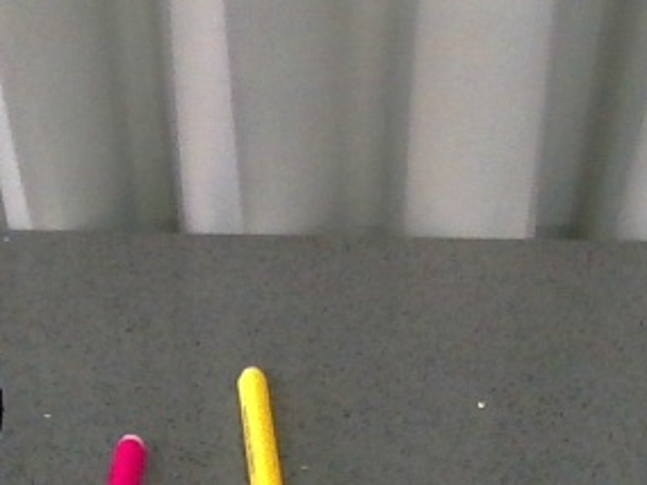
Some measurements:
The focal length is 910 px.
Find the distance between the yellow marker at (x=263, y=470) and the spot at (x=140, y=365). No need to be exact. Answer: around 12cm
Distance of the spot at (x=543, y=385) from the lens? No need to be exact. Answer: around 53cm
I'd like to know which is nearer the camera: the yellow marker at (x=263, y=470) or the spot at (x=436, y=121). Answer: the yellow marker at (x=263, y=470)
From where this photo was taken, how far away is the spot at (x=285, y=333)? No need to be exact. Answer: around 56cm
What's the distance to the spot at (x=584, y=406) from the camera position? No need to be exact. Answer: around 52cm
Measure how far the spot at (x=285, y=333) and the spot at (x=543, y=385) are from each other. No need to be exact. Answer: around 15cm
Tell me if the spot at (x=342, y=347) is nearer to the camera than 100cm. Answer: yep
